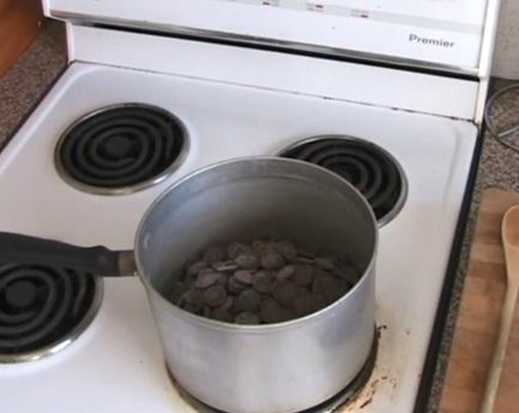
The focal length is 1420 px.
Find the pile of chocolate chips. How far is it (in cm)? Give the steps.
Position in the image: (261, 282)
Edge pixels: (172, 288), (357, 277)
Apparent size = sqrt((357 - 172)^2 + (288 - 277)^2) = 185 px
Real size ≈ 18.5 cm
Depth = focal length * real size / apparent size = 1420 * 18.5 / 185 = 142.0 cm
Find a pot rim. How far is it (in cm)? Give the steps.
Position in the image: (260, 326)
Edge pixels: (135, 264), (378, 237)
Apparent size = sqrt((378 - 135)^2 + (264 - 237)^2) = 244 px
Real size ≈ 22.6 cm
Depth = focal length * real size / apparent size = 1420 * 22.6 / 244 = 131.5 cm
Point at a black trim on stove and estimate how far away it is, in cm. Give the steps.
Position in the image: (290, 50)
Edge pixels: (84, 25), (477, 78)
Apparent size = sqrt((477 - 84)^2 + (78 - 25)^2) = 397 px
Real size ≈ 47.8 cm
Depth = focal length * real size / apparent size = 1420 * 47.8 / 397 = 171.0 cm
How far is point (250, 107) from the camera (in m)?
1.743
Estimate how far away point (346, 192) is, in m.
1.419
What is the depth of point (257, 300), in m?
1.397
